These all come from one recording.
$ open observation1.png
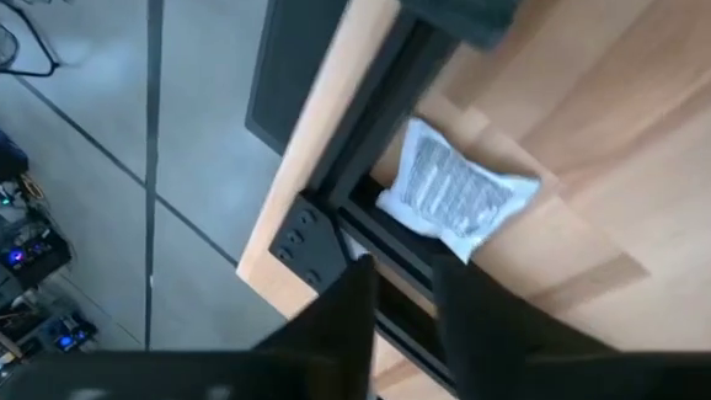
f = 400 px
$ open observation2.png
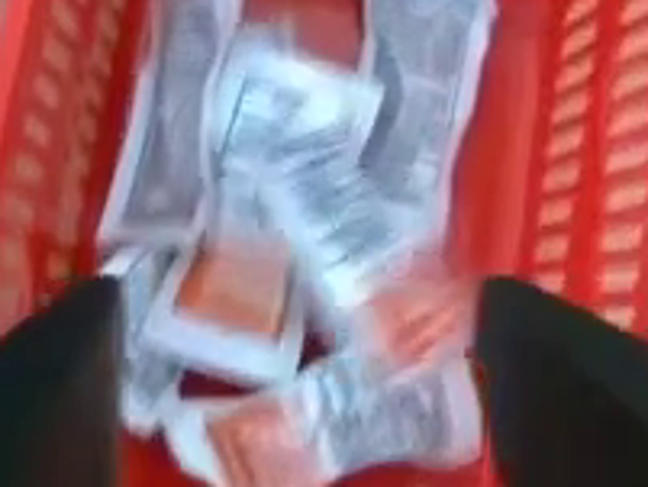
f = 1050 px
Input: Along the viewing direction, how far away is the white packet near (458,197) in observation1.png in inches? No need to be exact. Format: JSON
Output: {"value_in": 6}
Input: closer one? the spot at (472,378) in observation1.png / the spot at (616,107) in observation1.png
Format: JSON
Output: {"value": "spot at (472,378) in observation1.png"}
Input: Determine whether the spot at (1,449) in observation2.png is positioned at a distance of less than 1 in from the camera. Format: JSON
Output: {"value": false}
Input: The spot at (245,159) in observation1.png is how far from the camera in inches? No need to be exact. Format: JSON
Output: {"value_in": 64}
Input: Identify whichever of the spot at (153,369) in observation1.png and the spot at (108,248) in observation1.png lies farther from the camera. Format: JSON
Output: {"value": "spot at (108,248) in observation1.png"}
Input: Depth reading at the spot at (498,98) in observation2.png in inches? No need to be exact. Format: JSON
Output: {"value_in": 9}
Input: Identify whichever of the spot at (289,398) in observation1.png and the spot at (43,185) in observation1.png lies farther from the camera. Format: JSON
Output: {"value": "spot at (43,185) in observation1.png"}
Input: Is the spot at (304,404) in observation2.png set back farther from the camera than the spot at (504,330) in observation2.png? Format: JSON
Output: {"value": true}
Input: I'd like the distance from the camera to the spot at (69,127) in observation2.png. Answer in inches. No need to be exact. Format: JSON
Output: {"value_in": 7}
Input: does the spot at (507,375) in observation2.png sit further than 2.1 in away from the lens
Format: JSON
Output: {"value": true}
